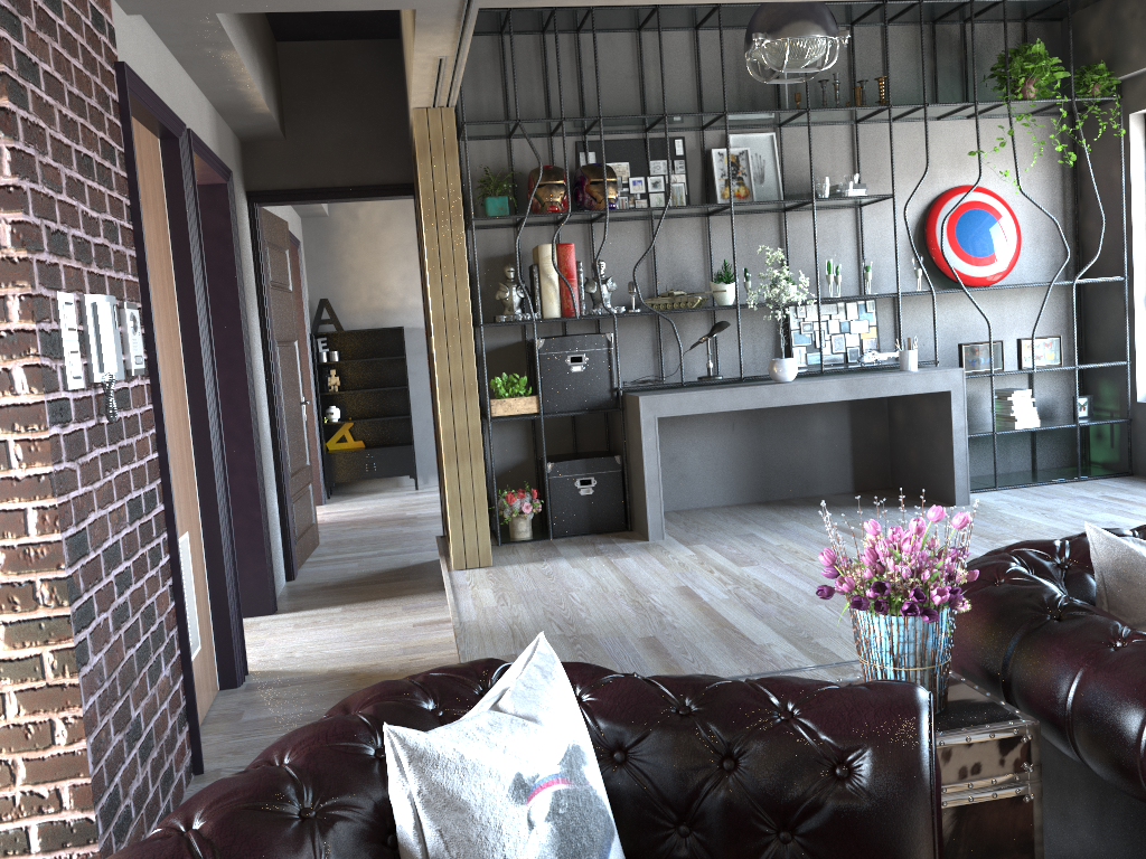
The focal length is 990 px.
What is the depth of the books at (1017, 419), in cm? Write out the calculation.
Edge pixels: (996, 419), (1038, 419)
True size ≈ 30.0 cm
Size in the image = 1038 − 996 = 42 px
Depth = focal length × true size / size in the image = 990 × 30.0 / 42 = 707.1 cm
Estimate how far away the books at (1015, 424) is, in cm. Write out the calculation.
Edge pixels: (995, 425), (1040, 423)
True size ≈ 31.4 cm
Size in the image = √((1040 − 995)² + (425 − 423)²) = 45 px
Depth = focal length × true size / size in the image = 990 × 31.4 / 45 = 690.8 cm
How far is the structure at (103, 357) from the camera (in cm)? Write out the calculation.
Edge pixels: (97, 294), (112, 421)
True size ≈ 38.3 cm
Size in the image = √((112 − 97)² + (421 − 294)²) = 128 px
Depth = focal length × true size / size in the image = 990 × 38.3 / 128 = 296.2 cm
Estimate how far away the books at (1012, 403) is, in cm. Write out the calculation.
Edge pixels: (995, 403), (1033, 403)
True size ≈ 26.7 cm
Size in the image = 1033 − 995 = 38 px
Depth = focal length × true size / size in the image = 990 × 26.7 / 38 = 695.6 cm
